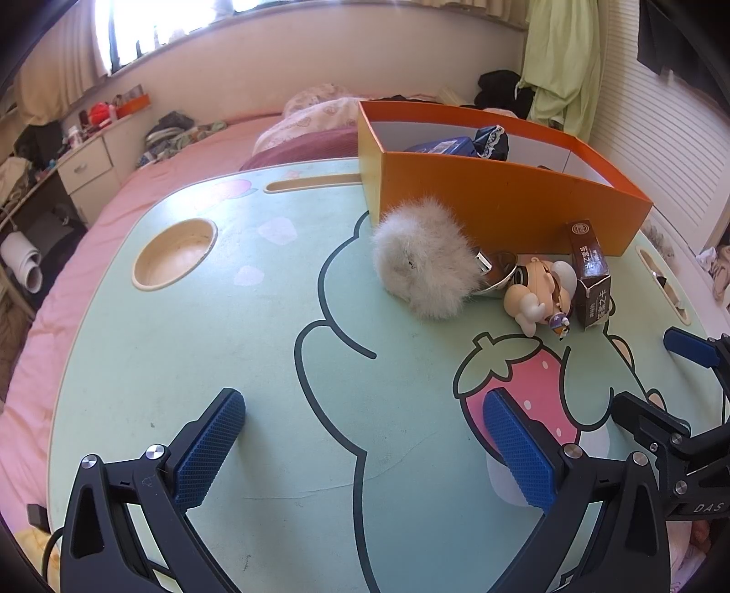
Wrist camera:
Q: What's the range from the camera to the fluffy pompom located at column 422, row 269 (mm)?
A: Roughly 114 millimeters.
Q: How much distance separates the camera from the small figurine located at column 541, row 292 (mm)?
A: Its depth is about 113 millimeters.
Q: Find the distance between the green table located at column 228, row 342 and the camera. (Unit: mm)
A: About 130 millimeters from the camera.
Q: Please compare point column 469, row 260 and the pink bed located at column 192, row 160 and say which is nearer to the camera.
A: Looks like point column 469, row 260.
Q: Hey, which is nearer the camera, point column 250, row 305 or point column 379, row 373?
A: Point column 379, row 373 is closer to the camera.
